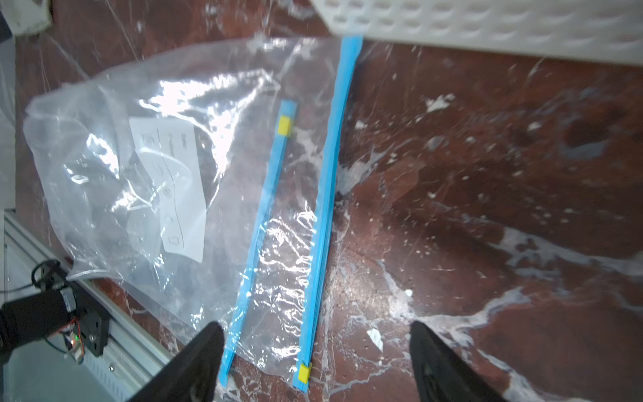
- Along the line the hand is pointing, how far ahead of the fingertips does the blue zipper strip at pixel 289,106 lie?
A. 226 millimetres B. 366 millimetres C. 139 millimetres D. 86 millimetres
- C
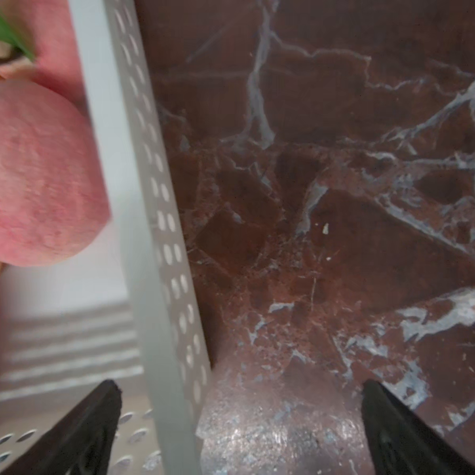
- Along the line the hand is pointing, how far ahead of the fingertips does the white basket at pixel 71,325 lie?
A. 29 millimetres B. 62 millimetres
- B
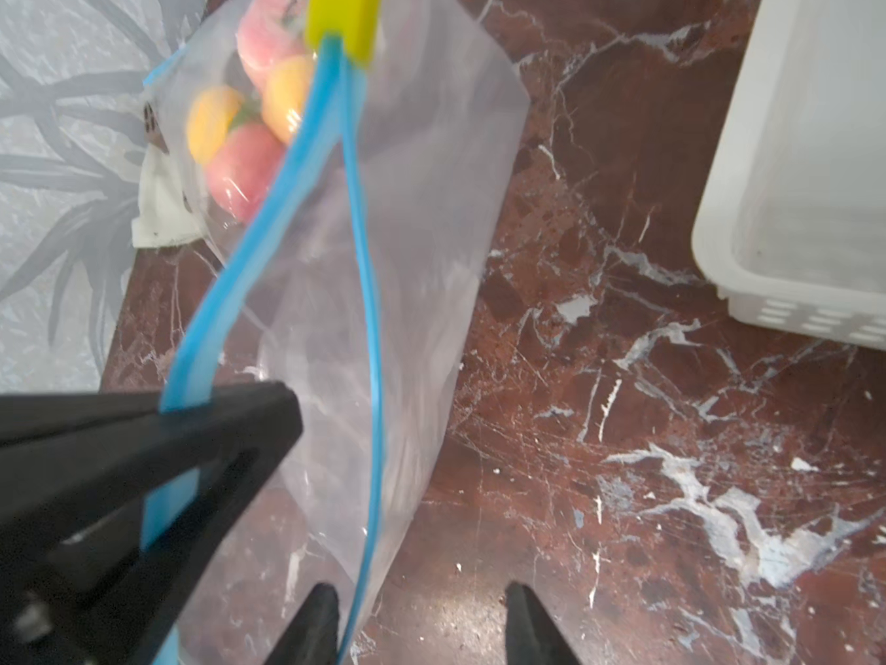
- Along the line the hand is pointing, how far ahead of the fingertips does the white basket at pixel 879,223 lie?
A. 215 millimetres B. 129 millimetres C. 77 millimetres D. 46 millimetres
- B
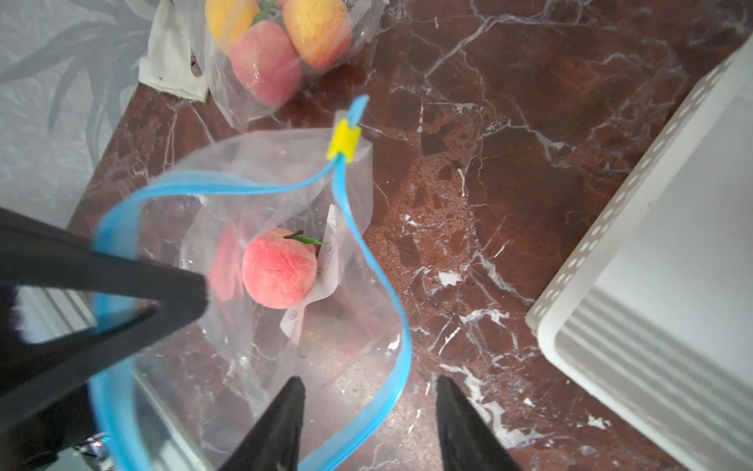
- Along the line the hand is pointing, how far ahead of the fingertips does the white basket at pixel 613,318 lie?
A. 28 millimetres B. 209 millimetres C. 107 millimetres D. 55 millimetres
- C
